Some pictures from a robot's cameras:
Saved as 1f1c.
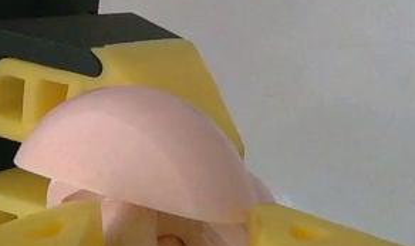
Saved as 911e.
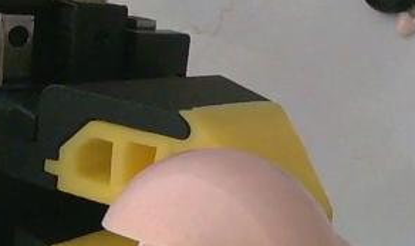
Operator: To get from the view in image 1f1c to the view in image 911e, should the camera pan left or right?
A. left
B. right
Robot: A.
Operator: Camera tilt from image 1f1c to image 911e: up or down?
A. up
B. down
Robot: A.
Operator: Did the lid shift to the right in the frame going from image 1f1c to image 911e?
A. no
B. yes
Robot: B.
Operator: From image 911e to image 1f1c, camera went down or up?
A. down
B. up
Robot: A.
